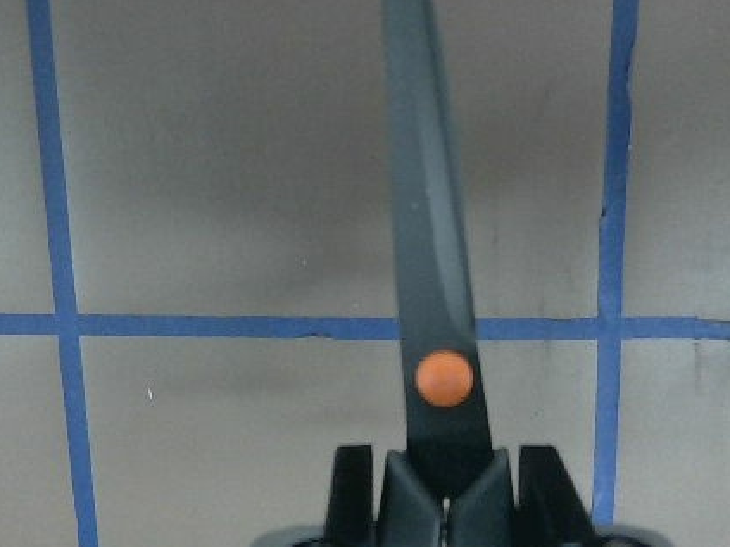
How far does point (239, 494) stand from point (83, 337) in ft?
0.325

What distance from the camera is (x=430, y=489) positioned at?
0.144 m

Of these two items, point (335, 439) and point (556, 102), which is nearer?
point (556, 102)

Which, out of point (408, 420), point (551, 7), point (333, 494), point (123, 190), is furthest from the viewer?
point (123, 190)

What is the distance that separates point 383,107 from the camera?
0.336 metres

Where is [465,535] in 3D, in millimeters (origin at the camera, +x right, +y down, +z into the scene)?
(18, 46, 139)

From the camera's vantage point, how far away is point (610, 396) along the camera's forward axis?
344mm

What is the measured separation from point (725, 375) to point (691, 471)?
1.78 inches

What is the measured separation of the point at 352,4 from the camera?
0.332 metres

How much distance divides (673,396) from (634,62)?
0.467ft

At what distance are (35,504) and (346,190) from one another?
0.669 feet

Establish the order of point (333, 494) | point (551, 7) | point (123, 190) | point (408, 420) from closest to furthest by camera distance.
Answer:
point (333, 494)
point (408, 420)
point (551, 7)
point (123, 190)

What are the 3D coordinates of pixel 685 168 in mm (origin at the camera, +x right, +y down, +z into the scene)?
(133, -44, 330)

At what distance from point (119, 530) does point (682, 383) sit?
0.858 ft

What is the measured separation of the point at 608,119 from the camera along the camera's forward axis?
0.330m

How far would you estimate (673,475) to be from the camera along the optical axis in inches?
13.58

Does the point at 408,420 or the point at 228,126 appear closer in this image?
the point at 408,420

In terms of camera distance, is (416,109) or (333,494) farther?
(416,109)

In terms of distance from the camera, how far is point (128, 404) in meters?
0.360

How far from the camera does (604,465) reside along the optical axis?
347 mm

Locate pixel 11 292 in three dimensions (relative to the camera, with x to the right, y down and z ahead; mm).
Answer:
(-157, 9, 358)

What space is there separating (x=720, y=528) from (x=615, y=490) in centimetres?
4.9

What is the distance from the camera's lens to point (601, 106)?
32.9 centimetres
